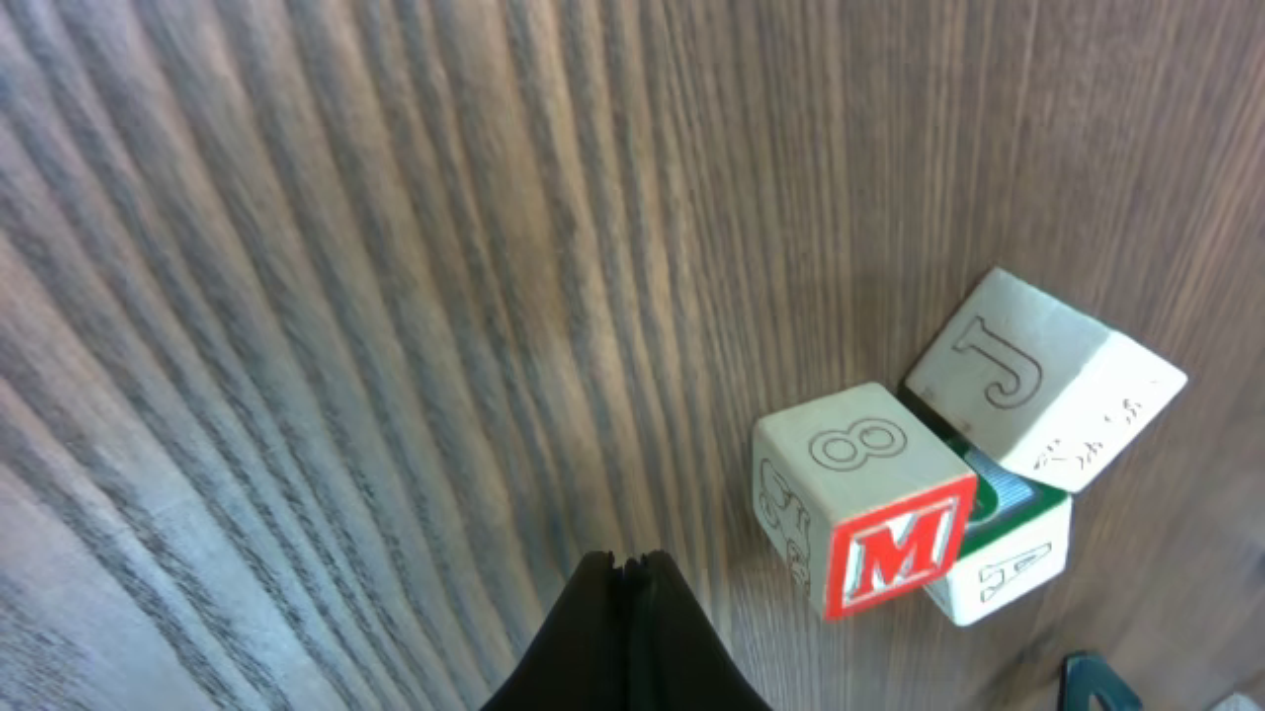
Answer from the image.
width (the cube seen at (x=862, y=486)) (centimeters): 4
